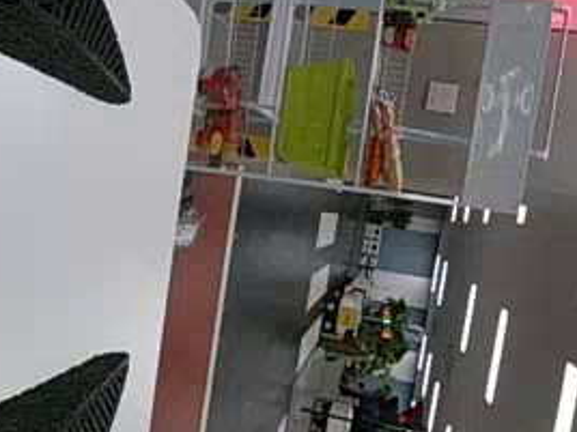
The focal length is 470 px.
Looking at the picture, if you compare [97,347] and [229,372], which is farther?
[229,372]

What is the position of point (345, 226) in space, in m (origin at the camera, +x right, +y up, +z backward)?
(1.070, -0.204, -8.641)

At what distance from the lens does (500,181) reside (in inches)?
60.12

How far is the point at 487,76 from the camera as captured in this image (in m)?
1.522

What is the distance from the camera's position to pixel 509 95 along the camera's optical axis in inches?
59.44

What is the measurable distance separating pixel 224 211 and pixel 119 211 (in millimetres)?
2646

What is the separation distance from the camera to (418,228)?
35.256 ft

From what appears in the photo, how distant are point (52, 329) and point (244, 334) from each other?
11.558 feet

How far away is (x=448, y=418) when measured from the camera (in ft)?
25.462

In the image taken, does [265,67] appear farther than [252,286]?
No

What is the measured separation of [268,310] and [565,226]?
3026 mm

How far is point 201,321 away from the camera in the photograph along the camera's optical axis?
9.775ft

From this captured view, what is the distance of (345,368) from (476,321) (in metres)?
2.550

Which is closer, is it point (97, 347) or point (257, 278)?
point (97, 347)

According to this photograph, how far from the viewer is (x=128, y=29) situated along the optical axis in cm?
40.2

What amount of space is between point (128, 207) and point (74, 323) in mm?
112

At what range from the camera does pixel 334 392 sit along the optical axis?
319.55 inches

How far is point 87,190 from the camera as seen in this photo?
0.383 metres

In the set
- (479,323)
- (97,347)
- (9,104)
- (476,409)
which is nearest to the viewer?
(9,104)

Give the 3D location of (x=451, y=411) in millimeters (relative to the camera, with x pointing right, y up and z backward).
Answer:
(2808, -3389, -7773)

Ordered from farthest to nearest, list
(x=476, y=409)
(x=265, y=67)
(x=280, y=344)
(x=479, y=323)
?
(x=479, y=323), (x=476, y=409), (x=280, y=344), (x=265, y=67)

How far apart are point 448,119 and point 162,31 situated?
1.743 m

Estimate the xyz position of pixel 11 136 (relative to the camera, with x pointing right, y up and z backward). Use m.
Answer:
(-0.174, 0.050, -0.306)
